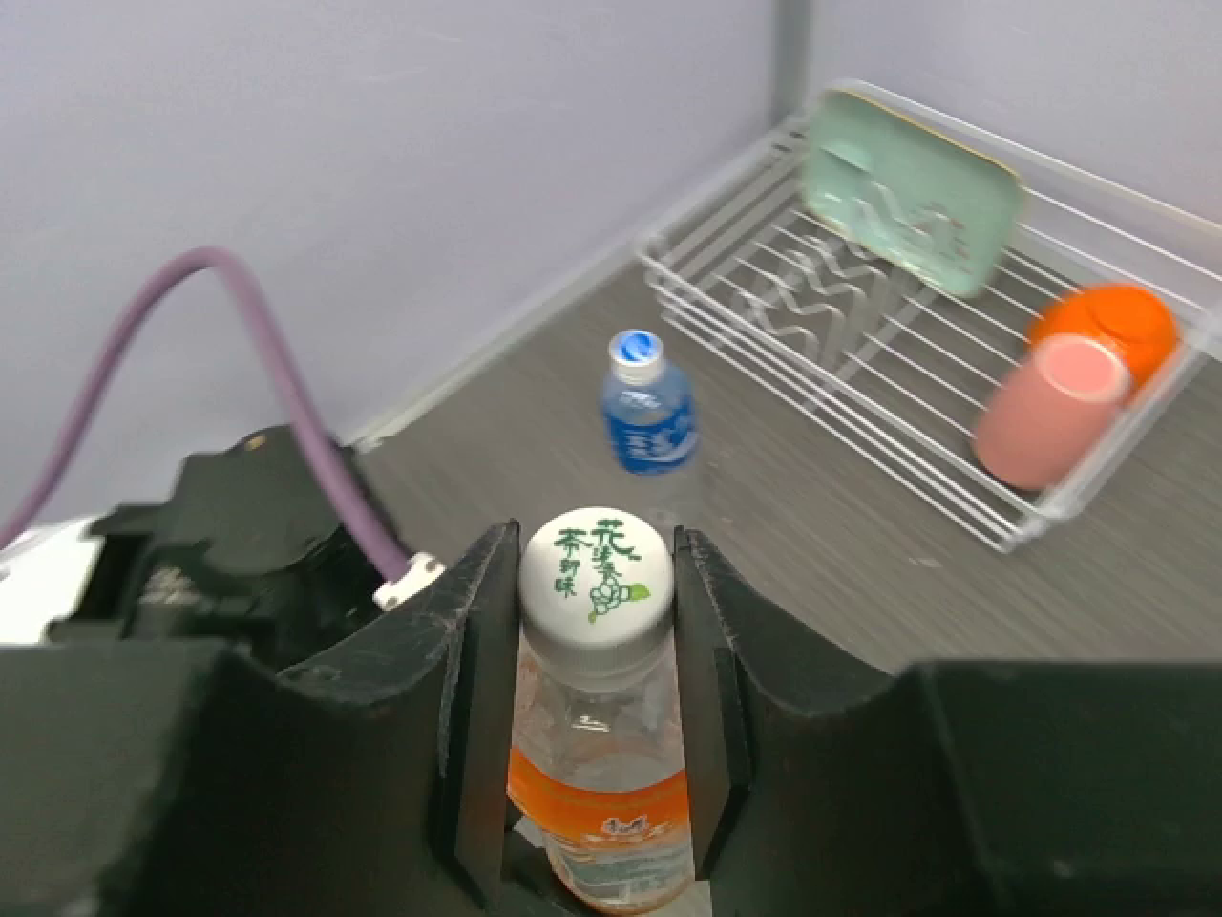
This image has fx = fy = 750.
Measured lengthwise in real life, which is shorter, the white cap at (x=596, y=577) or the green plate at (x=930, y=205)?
The white cap.

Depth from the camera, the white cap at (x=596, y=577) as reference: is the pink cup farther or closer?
Farther.

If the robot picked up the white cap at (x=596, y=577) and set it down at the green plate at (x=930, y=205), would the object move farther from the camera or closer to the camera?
Farther.

